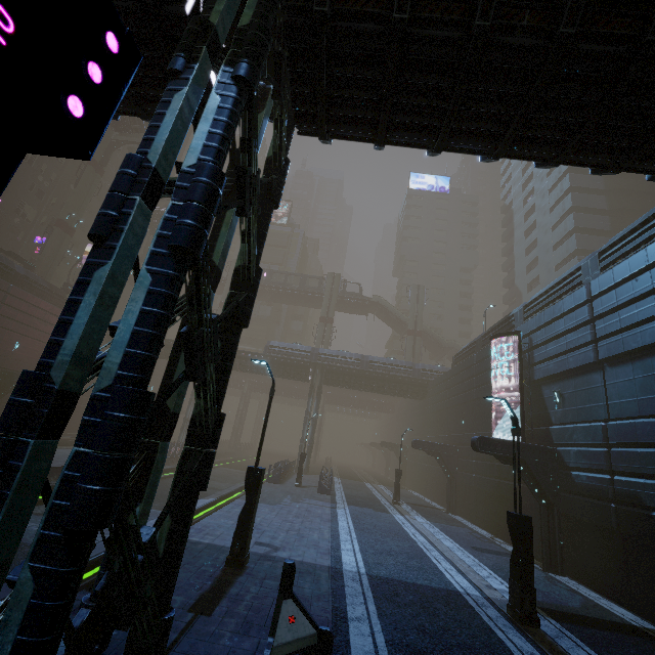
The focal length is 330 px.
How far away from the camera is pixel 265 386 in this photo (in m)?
58.3

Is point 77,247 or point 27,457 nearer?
point 27,457

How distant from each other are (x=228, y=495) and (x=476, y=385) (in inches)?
751

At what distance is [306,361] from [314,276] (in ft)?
74.2

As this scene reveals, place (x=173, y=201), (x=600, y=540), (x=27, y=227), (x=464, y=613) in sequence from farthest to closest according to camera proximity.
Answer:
(x=27, y=227), (x=600, y=540), (x=464, y=613), (x=173, y=201)

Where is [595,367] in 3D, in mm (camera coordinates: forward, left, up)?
(13578, -11096, -1676)

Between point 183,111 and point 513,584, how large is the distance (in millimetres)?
12873

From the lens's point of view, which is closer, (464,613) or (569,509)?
(464,613)

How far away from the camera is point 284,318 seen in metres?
67.6

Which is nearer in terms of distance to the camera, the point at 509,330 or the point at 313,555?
the point at 313,555

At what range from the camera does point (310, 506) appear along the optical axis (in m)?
18.8

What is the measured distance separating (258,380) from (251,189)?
55163mm

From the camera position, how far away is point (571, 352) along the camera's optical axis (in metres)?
14.9

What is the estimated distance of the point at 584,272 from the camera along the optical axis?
598 inches

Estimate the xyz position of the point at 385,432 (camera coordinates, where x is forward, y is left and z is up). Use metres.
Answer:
(64.75, -11.43, -20.74)

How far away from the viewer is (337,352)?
128 feet

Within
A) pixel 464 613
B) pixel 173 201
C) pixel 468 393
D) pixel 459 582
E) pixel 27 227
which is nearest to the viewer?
pixel 173 201

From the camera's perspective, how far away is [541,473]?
1445 cm

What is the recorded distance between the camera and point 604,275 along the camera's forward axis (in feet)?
44.4

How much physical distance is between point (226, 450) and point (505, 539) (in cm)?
4163

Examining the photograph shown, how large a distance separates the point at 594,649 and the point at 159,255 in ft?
40.5

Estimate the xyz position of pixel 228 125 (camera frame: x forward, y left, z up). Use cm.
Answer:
(470, 142, 290)

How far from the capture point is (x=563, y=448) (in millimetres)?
14445
